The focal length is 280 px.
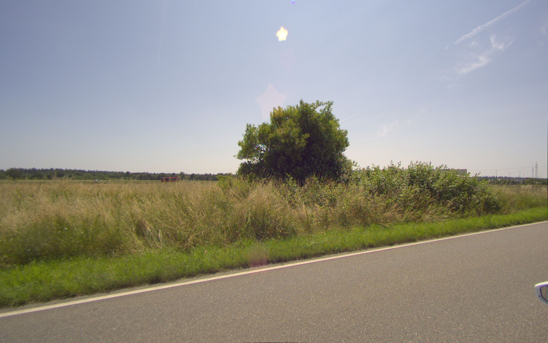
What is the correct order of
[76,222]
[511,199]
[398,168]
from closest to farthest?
[76,222]
[398,168]
[511,199]

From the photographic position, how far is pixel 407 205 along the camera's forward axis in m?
10.7

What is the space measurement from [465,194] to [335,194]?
321 inches

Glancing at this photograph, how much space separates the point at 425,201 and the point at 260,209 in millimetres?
7674

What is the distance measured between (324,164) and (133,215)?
32.5ft

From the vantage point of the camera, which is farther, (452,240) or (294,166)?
(294,166)

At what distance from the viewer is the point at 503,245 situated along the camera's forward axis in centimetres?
669

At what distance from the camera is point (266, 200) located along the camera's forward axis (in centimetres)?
790

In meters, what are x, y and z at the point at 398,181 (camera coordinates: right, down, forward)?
(5.73, 0.36, 13.13)

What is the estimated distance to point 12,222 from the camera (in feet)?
17.4

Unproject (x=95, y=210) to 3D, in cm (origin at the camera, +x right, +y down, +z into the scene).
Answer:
(-468, 91, 727)

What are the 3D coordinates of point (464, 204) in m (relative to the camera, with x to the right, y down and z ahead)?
(8.94, 1.39, 13.34)

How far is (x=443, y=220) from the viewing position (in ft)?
33.6

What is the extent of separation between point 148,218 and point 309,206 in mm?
5161

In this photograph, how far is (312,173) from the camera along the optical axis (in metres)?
13.9

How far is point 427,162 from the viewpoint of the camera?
14672mm

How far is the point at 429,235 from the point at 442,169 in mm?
7574

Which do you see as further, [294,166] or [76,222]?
[294,166]

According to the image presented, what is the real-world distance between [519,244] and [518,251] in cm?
102

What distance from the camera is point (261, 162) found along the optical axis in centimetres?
1671

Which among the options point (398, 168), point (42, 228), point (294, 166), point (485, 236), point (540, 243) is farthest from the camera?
point (398, 168)

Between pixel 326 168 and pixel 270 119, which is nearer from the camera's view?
pixel 326 168

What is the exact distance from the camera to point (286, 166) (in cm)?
1442
